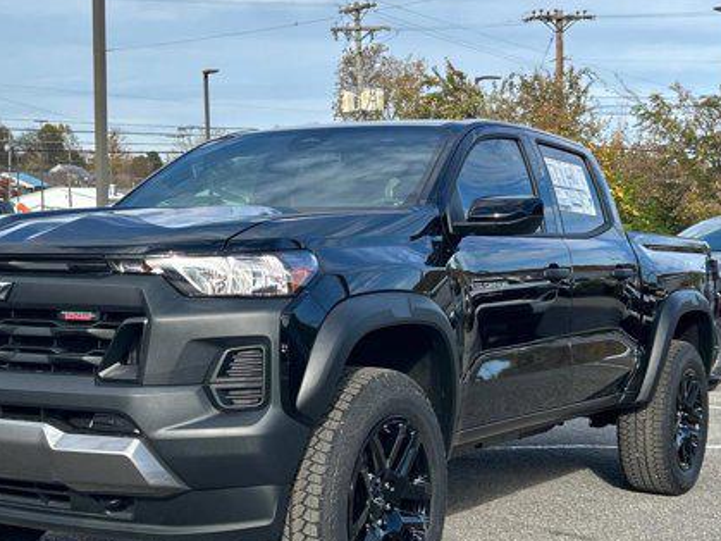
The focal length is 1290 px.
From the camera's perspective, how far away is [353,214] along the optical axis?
463cm

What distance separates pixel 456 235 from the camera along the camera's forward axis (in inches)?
196

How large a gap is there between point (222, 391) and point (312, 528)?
1.67 feet

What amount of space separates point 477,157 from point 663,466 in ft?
6.83

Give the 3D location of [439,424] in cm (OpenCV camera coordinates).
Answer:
(29, 57, 479)

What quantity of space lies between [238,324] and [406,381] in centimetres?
80

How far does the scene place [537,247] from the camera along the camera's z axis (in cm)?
560

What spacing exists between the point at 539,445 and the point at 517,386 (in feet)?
10.1

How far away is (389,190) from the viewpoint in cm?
519

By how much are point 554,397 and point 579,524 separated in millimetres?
719

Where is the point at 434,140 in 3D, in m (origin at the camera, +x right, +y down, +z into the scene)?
(0.31, -0.55, 5.46)

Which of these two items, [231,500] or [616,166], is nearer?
[231,500]

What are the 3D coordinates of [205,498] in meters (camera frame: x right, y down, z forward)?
(-0.47, 0.69, 3.91)

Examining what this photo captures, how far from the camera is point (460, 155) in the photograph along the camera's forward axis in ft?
17.6

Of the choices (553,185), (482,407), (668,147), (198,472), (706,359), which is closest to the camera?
(198,472)

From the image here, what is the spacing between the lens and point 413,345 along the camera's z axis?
475 cm

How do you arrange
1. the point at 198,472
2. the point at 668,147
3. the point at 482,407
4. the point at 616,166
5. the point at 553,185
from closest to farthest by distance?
1. the point at 198,472
2. the point at 482,407
3. the point at 553,185
4. the point at 616,166
5. the point at 668,147

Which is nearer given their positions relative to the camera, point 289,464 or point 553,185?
point 289,464

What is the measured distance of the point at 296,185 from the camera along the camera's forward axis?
541cm

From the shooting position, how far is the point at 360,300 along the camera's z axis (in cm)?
425

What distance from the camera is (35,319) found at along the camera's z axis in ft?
13.4

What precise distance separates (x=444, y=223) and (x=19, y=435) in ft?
6.03
